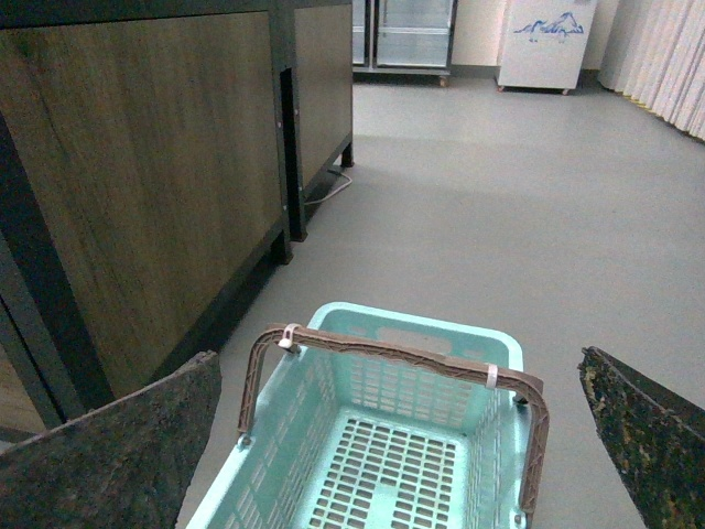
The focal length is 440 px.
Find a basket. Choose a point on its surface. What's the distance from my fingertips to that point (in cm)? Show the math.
Where the fingertips would meet: pixel (390, 363), depth ≈ 10.2 cm
Basket: pixel (370, 434), depth ≈ 66.5 cm
Forward = object depth − fingertip depth = 66.5 − 10.2 = 56.3 cm
Right of the fingertips ≈ 1.9 cm
Down from the fingertips ≈ 22.8 cm
Straight-line distance = √(forward² + right² + down²) = √(56.3² + 1.9² + 22.8²) = 60.8 cm
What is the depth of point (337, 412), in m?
0.68
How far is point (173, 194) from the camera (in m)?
0.60
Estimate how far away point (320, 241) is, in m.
1.24
